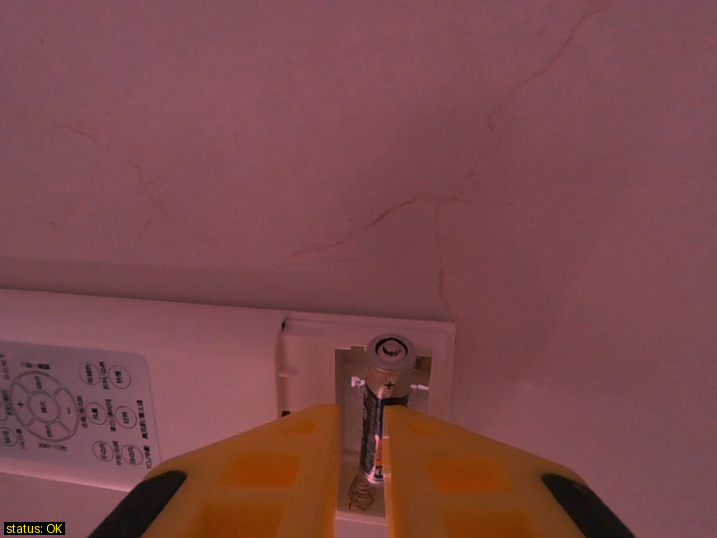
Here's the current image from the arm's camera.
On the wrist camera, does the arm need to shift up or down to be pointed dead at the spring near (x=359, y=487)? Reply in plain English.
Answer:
Go down.
